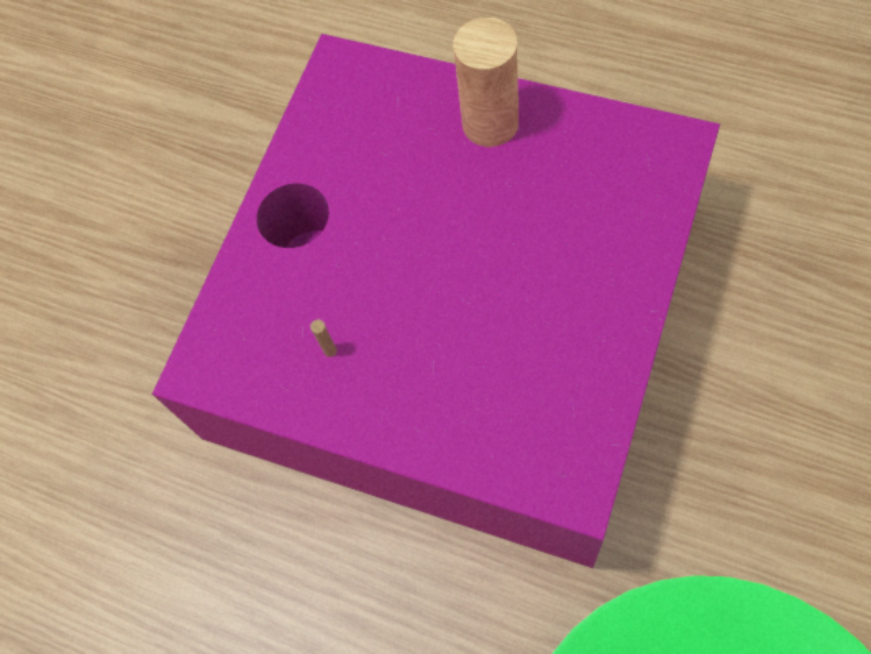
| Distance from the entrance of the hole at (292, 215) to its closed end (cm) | 5 |
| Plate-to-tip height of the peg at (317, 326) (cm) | 3 |
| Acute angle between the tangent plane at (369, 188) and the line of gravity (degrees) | 90 |
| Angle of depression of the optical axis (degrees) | 67 |
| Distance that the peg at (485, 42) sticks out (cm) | 6 |
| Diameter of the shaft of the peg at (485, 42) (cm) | 3 |
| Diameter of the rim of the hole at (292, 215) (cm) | 3 |
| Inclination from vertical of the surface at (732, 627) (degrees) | 68 |
